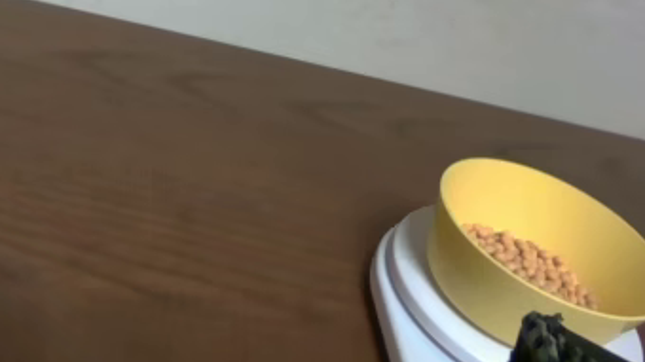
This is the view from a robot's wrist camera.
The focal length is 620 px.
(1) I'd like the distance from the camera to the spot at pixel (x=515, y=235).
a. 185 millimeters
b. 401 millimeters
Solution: b
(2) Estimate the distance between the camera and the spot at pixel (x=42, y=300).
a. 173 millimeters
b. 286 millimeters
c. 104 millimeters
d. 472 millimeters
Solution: b
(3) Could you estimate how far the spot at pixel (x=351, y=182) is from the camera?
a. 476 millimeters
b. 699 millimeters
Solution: a
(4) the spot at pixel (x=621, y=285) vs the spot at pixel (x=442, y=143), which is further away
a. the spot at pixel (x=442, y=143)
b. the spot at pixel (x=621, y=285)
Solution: a
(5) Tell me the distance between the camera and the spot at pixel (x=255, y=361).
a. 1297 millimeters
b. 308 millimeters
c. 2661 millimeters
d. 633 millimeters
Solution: b
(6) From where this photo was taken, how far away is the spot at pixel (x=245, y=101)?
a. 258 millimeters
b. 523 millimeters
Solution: b
